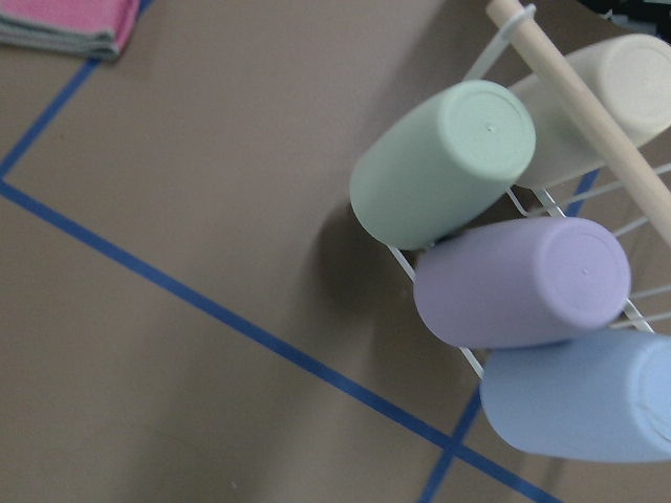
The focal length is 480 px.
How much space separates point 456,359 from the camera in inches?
14.32

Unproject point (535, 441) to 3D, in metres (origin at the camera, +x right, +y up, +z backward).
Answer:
(0.106, -0.102, -0.256)

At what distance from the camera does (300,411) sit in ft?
1.14

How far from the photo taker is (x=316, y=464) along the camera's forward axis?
343 mm

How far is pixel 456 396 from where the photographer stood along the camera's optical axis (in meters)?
0.36

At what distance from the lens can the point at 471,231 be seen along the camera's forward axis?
0.27m

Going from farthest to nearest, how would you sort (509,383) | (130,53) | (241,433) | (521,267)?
(130,53) > (241,433) > (509,383) > (521,267)

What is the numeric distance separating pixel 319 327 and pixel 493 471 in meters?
0.17

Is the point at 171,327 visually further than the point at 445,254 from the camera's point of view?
Yes

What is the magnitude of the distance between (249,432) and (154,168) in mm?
205

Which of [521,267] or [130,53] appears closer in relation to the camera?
[521,267]

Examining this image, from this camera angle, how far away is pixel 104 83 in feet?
1.21

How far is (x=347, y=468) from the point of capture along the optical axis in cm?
34.5

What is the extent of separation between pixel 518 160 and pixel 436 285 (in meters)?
0.08

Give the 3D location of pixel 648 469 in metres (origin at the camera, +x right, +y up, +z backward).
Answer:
(0.239, -0.169, -0.368)

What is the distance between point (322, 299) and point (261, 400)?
0.277ft

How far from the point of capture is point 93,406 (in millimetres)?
333

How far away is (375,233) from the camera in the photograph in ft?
1.03

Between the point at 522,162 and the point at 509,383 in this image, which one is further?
the point at 509,383

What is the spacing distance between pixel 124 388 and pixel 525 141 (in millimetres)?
300

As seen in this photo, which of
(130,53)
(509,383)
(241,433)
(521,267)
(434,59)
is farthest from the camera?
(434,59)

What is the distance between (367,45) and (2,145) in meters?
0.29

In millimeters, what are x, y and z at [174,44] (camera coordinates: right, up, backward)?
(-126, 161, -378)
